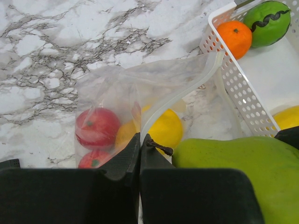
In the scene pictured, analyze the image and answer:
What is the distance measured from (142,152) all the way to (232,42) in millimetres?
307

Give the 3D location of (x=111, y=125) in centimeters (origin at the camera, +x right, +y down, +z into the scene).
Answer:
(-6.2, 1.7, 28.5)

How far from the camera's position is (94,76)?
367 millimetres

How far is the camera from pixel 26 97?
35.3 cm

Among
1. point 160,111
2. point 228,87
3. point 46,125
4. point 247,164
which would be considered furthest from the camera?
point 228,87

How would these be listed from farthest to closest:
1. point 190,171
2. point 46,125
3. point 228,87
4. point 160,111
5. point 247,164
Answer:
point 228,87 > point 46,125 > point 160,111 > point 247,164 > point 190,171

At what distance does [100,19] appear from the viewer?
389 millimetres

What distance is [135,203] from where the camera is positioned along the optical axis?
0.055 meters

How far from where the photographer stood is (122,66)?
1.230 feet

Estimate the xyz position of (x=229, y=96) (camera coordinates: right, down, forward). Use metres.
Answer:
(0.163, -0.037, 0.382)

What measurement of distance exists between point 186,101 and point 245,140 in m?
0.262

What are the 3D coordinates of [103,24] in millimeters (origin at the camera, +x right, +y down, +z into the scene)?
(-100, -191, 387)

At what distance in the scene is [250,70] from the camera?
388 mm

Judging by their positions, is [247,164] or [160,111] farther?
[160,111]

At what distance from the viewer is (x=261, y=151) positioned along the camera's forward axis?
0.102 meters

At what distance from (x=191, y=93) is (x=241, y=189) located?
1.166 feet

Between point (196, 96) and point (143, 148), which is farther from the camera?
point (196, 96)

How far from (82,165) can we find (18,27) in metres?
0.324

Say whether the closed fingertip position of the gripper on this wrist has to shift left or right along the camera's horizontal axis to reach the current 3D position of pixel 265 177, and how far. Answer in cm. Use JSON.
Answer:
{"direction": "right", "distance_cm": 6.3}

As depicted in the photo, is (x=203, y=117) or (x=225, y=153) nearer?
(x=225, y=153)

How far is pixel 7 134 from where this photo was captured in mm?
339

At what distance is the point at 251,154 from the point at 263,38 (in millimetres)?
334

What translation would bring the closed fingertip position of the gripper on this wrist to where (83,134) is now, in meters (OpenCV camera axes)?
(-0.097, 0.013, 0.132)

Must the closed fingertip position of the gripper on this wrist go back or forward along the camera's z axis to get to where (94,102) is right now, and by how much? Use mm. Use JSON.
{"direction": "forward", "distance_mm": 204}

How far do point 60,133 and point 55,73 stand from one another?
0.120m

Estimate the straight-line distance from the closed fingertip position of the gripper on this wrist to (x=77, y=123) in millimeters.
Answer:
182

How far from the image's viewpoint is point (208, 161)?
0.328 ft
